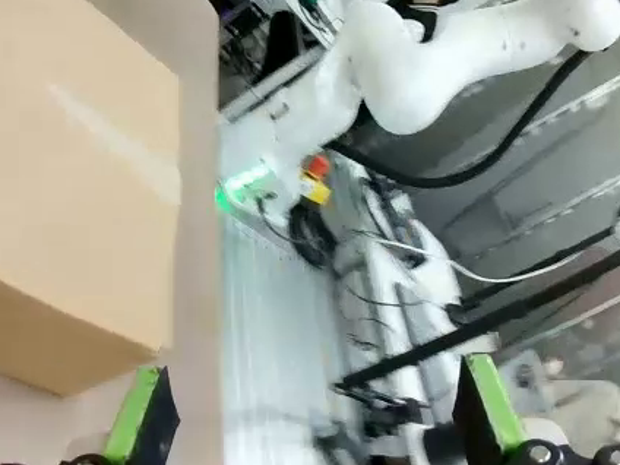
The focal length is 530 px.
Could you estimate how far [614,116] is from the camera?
261.2 centimetres

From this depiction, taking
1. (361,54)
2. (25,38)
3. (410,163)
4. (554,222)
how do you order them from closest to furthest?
1. (25,38)
2. (361,54)
3. (554,222)
4. (410,163)

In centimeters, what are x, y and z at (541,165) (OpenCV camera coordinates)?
(133.2, -36.8, 282.8)

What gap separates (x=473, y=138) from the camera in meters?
3.19

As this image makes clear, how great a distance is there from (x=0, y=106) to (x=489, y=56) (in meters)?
0.58

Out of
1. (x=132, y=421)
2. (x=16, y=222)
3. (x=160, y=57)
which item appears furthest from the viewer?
(x=160, y=57)

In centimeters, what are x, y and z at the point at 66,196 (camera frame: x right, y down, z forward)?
(-12.5, -1.8, 25.3)

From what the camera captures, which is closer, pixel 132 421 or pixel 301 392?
pixel 132 421

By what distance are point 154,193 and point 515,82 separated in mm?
3261

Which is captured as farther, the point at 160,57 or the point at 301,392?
the point at 301,392

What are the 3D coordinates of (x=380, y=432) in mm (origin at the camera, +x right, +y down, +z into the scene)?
(124, 341, 861)

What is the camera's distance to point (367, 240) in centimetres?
110.1

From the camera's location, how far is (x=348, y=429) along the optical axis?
82.0 centimetres

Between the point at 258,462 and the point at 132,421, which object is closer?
the point at 132,421

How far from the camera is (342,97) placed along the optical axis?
0.79 metres

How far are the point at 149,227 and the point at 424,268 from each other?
3.499ft

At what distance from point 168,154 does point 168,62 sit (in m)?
0.33

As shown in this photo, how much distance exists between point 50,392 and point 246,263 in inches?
21.33

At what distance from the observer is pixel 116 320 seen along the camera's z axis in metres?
0.25

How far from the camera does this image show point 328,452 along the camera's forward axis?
2.540ft

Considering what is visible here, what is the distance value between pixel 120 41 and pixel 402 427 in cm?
74.1

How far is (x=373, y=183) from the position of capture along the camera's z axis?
126.6cm

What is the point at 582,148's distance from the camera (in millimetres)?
2693
